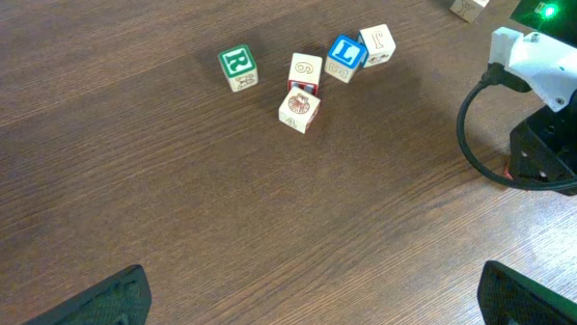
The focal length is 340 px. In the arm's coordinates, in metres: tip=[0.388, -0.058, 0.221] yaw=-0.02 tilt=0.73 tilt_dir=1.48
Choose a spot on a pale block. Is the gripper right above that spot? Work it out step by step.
Pale block: pixel (298, 110)
Spot straight below the gripper: (298, 263)
Error right in the image ≈ -0.004 m
Error up in the image ≈ 0.141 m
Image right, in the arm's axes = (cos(yaw), sin(yaw)) = (cos(-0.02), sin(-0.02)) = (1.000, -0.020)
Image up, in the arm's axes = (-sin(yaw), cos(yaw)) = (0.020, 1.000)
Move = error right × image right + error up × image up = -0.004 × (1.000, -0.020) + 0.141 × (0.020, 1.000) = (-0.001, 0.141) m
Goal = tip + move = (0.388, -0.058) + (-0.001, 0.141) = (0.387, 0.083) m
Length of the move = √((-0.001)² + 0.141²) = 0.141 m
Lined up (within 0.02 m)? 0.141 ≥ 0.02, so no
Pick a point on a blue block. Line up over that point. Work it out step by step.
Blue block: pixel (347, 53)
Spot straight below the gripper: (298, 263)
Error right in the image ≈ 0.044 m
Error up in the image ≈ 0.205 m
Image right, in the arm's axes = (cos(yaw), sin(yaw)) = (cos(-0.02), sin(-0.02)) = (1.000, -0.020)
Image up, in the arm's axes = (-sin(yaw), cos(yaw)) = (0.020, 1.000)
Move = error right × image right + error up × image up = 0.044 × (1.000, -0.020) + 0.205 × (0.020, 1.000) = (0.048, 0.204) m
Goal = tip + move = (0.388, -0.058) + (0.048, 0.204) = (0.436, 0.146) m
Length of the move = √(0.048² + 0.204²) = 0.210 m
Lined up already (within 0.02 m)? 0.210 ≥ 0.02, so no
